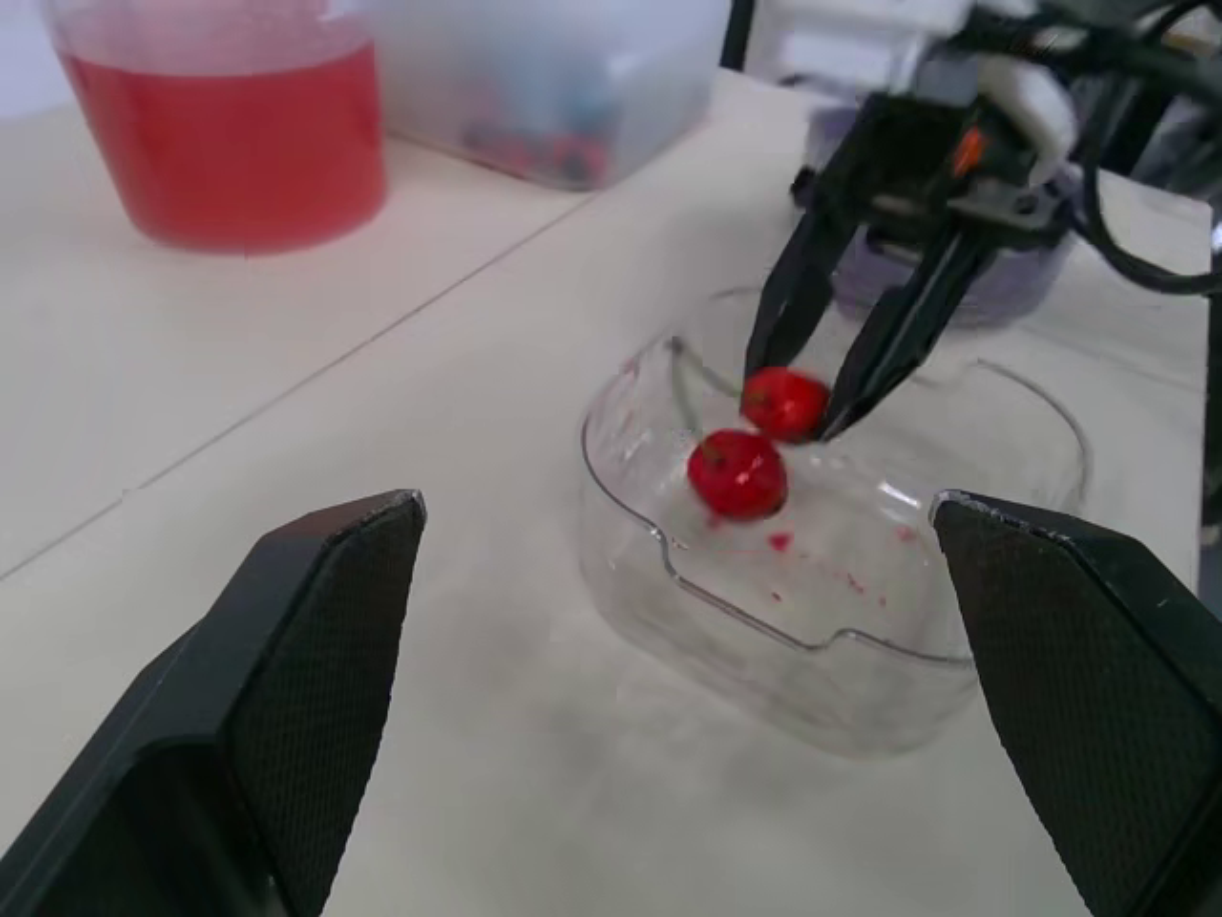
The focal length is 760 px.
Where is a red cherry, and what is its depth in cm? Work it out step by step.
Position in the image: (736, 469)
Edges: (688, 475), (785, 475)
Apparent size = 785 − 688 = 97 px
Actual size ≈ 2.9 cm
Distance = focal length × actual size ÷ apparent size = 760 × 2.9 ÷ 97 = 22.7 cm
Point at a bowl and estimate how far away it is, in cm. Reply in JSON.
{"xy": [812, 612], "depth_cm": 28.6}
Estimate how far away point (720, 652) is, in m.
0.271
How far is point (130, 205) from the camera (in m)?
0.434
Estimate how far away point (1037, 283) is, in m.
0.418
